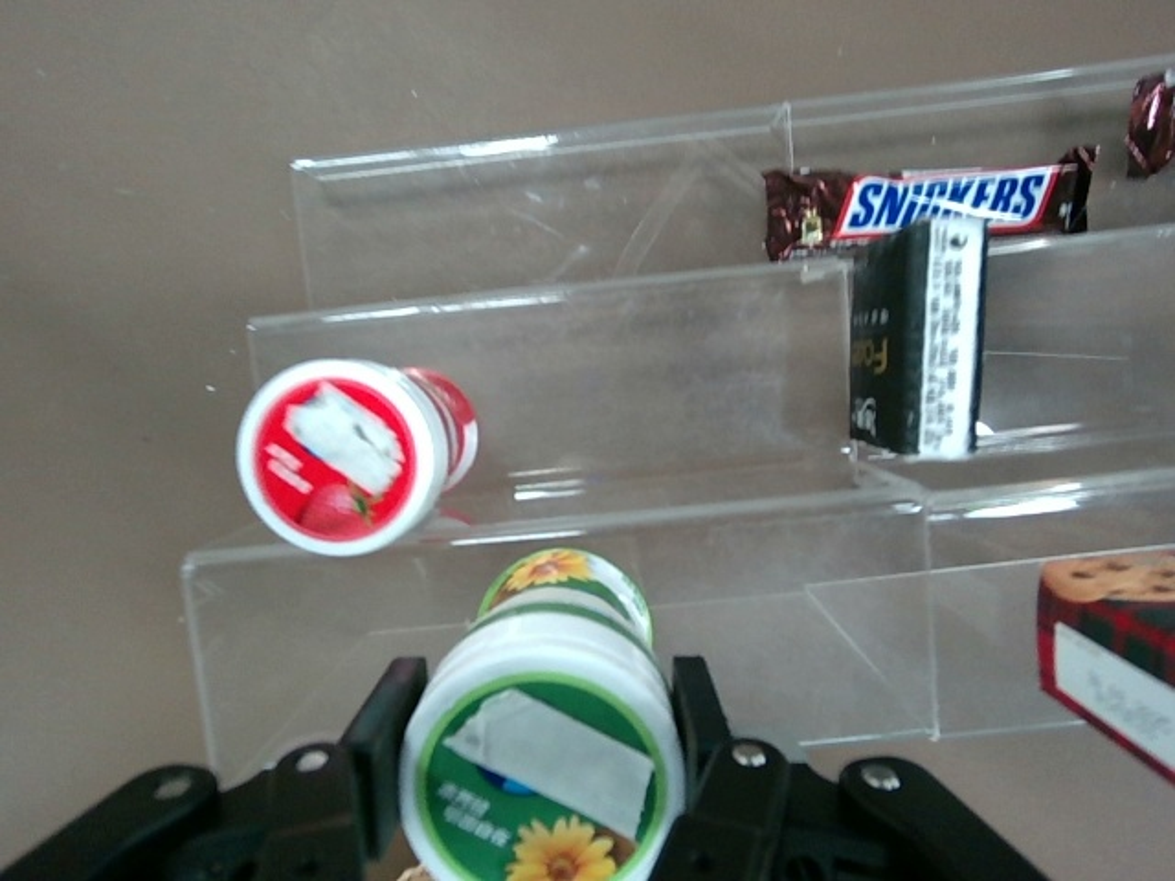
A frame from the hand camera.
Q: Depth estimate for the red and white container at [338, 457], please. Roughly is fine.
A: 8 inches.
